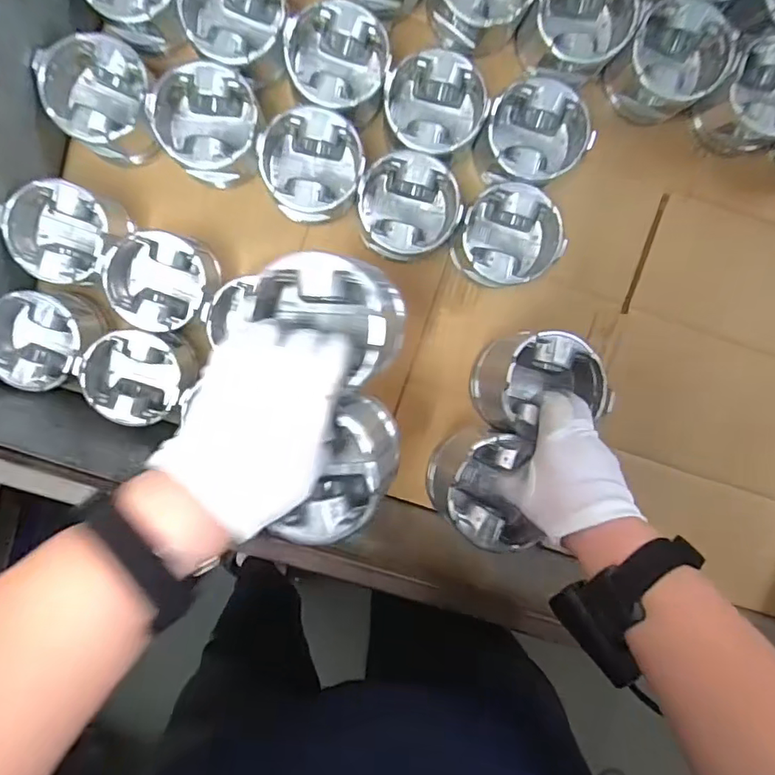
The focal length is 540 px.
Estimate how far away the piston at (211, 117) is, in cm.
54.7
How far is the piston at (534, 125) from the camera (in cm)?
57.2
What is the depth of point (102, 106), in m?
0.504
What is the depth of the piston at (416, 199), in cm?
56.0
